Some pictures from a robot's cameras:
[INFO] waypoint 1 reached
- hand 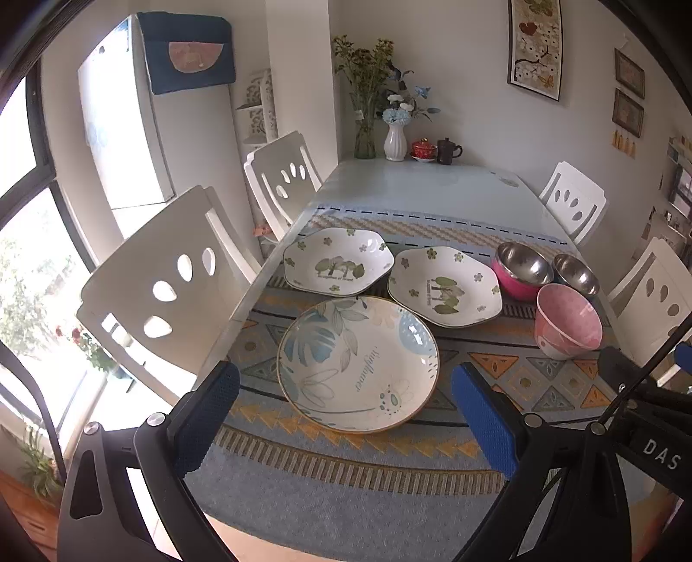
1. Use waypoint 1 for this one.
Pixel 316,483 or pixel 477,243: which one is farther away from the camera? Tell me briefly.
Looks like pixel 477,243.
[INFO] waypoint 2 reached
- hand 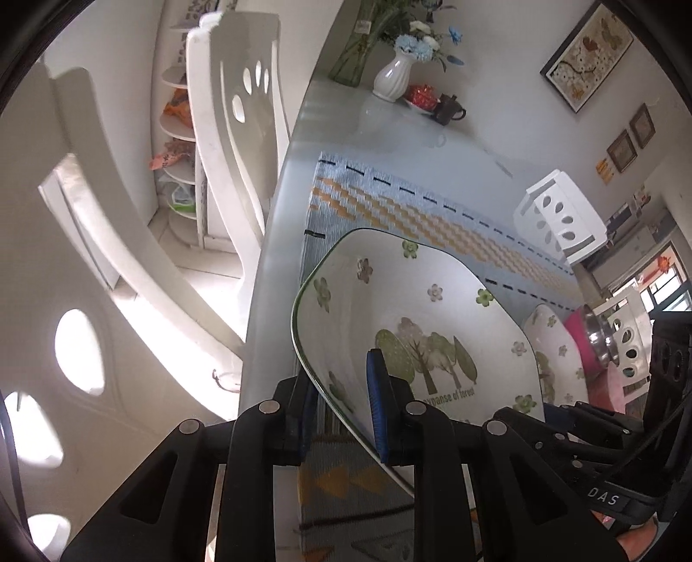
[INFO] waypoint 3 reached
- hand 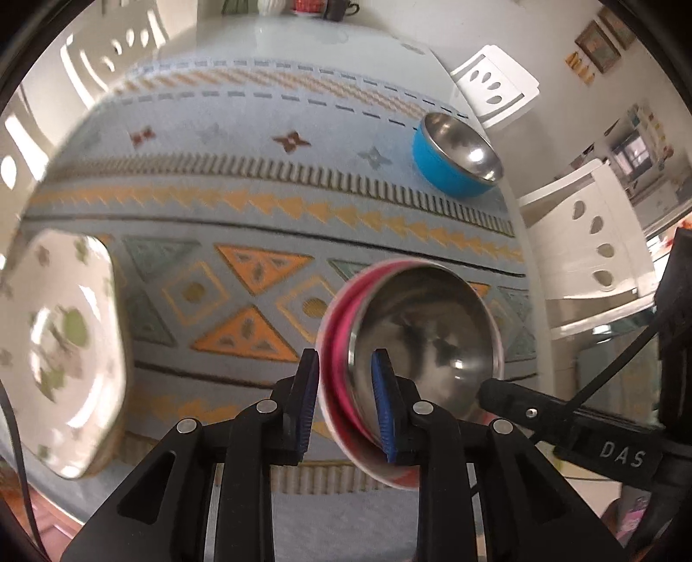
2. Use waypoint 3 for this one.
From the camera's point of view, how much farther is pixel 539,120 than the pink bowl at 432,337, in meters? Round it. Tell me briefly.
Around 0.66 meters, I think.
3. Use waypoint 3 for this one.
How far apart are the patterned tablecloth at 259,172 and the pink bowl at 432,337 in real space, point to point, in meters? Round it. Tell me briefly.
I get 0.22 meters.
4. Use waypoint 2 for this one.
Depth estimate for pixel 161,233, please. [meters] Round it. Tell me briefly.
Close to 0.94 meters.
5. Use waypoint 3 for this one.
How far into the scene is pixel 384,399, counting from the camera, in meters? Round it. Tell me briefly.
It's roughly 0.08 meters from the lens.
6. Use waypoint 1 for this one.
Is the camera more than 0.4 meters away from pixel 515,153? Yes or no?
Yes.
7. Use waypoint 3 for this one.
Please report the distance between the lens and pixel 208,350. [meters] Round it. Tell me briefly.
The camera is 0.18 meters from pixel 208,350.
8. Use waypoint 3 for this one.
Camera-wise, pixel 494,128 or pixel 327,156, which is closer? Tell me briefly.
I'd say pixel 327,156.
